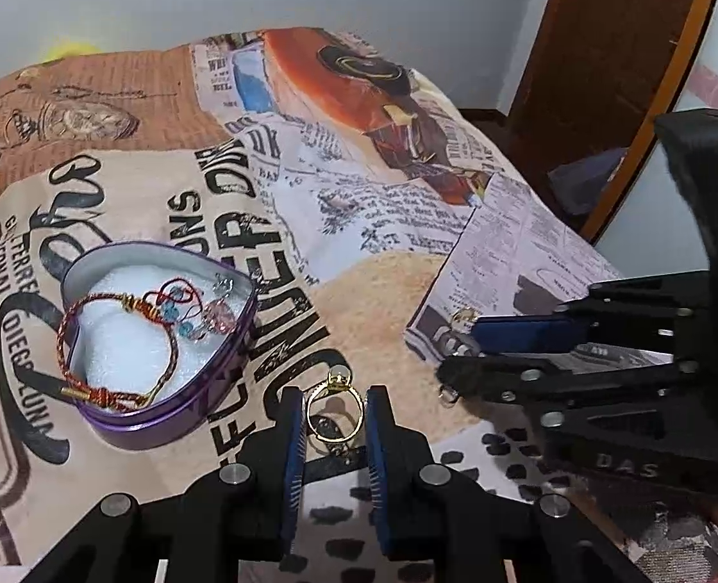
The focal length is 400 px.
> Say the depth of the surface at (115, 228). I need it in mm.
Approx. 212mm.
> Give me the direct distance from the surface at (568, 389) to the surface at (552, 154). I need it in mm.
Approx. 2100mm.
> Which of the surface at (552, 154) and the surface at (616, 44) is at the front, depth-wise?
The surface at (616, 44).
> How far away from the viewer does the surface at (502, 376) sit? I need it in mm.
Approx. 150mm.
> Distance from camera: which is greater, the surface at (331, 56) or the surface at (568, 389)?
The surface at (331, 56).
